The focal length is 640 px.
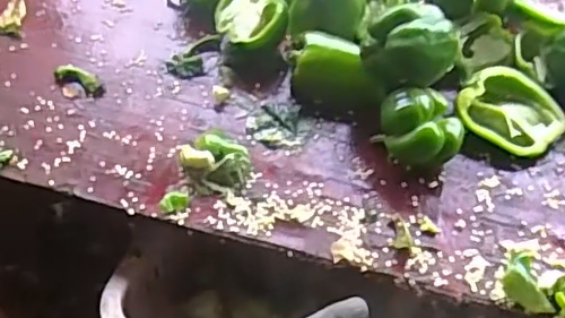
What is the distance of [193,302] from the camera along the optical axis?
23.28 inches

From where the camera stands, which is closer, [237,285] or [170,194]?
[170,194]

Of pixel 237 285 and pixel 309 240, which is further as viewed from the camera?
pixel 237 285

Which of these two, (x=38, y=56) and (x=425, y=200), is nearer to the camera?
(x=425, y=200)

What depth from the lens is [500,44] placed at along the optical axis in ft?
1.913

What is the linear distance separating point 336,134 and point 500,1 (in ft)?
0.659

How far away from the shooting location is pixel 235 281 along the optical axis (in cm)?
61.4

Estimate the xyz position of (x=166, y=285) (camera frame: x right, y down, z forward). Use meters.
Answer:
(-0.106, 0.116, 0.581)

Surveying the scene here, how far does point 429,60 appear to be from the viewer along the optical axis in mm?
522

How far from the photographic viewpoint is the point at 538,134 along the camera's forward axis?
0.551 metres

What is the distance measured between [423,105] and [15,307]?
0.671 meters

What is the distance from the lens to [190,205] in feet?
1.689

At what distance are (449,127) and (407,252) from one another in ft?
0.361

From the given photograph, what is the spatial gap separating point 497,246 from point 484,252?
0.042 ft

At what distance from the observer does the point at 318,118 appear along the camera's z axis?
0.573m

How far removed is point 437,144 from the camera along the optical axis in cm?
50.1

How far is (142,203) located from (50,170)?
0.087 metres

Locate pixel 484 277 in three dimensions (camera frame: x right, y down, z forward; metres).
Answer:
(0.149, 0.088, 0.474)

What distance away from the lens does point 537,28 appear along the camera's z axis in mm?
608

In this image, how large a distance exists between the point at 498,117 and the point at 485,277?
15.5 centimetres

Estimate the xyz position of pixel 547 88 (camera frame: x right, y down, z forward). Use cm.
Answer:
(23.5, -6.2, 57.6)
